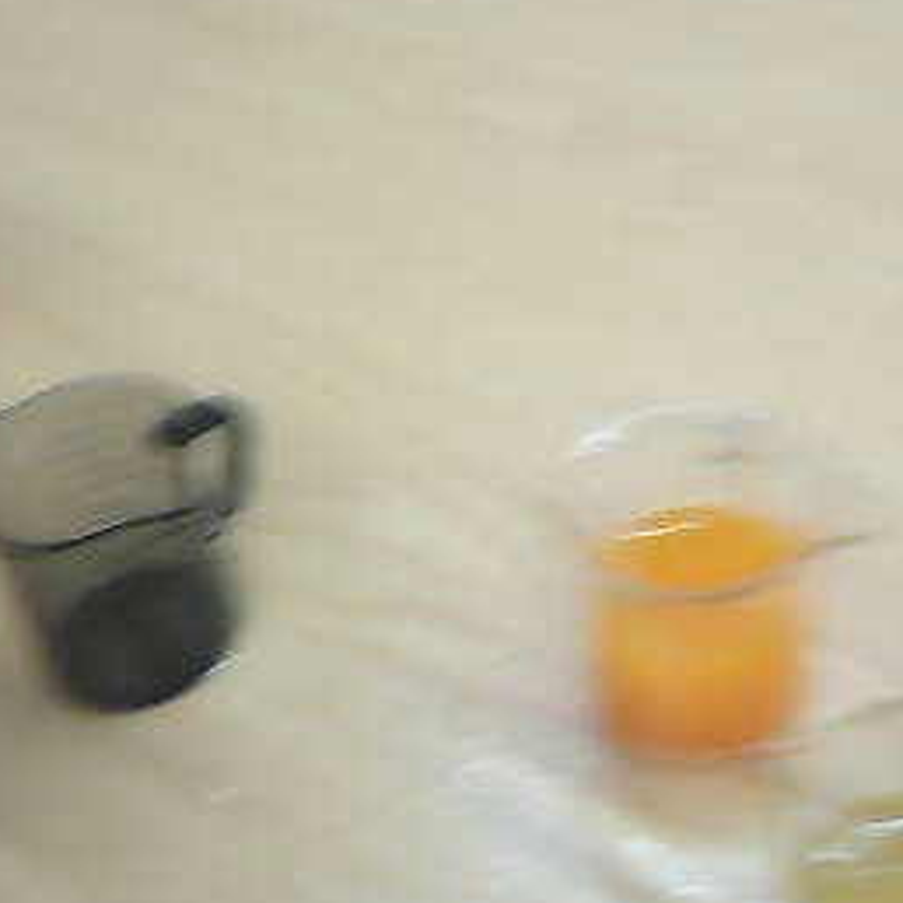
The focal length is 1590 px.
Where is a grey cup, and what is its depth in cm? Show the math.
Location: (106, 540)
Opposite edges: (99, 376), (99, 712)
Apparent size = 712 - 376 = 336 px
True size ≈ 8.2 cm
Distance = focal length · true size / apparent size = 1590 · 8.2 / 336 = 38.8 cm
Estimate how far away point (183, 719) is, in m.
0.384
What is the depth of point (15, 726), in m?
0.390
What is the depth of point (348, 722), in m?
0.377
